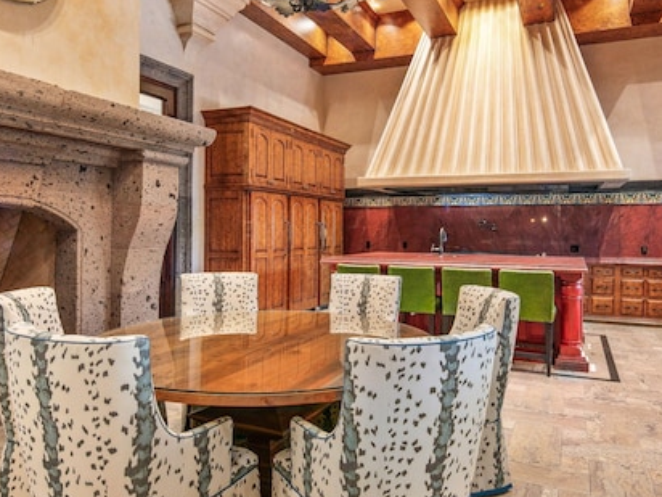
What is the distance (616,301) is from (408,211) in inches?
117

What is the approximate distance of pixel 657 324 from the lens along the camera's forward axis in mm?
5922

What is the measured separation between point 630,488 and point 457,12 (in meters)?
5.86

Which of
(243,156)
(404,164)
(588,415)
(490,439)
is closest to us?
(490,439)

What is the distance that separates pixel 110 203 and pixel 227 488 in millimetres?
2456

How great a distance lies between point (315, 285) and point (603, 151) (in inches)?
144

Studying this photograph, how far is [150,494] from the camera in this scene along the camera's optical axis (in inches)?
59.5

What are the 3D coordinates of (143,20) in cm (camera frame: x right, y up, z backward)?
(-171, 209, -480)

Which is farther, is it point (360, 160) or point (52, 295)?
point (360, 160)

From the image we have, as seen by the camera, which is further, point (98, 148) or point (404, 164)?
point (404, 164)

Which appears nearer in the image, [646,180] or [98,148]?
[98,148]

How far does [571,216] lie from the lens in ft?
22.3

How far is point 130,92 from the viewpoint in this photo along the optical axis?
3.48m

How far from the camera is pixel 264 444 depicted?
2183mm

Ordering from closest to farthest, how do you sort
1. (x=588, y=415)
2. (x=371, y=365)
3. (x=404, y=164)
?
(x=371, y=365), (x=588, y=415), (x=404, y=164)

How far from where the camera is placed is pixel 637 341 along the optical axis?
525cm

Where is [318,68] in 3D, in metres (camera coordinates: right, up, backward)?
(-0.18, 2.71, -7.83)

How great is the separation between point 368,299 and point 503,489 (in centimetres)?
118

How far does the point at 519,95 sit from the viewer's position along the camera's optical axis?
6101 mm

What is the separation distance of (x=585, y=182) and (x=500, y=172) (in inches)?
35.0

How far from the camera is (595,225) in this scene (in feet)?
22.0

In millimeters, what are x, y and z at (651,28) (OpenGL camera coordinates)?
(3849, 2643, -6098)

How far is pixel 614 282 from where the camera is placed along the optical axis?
6.18 metres
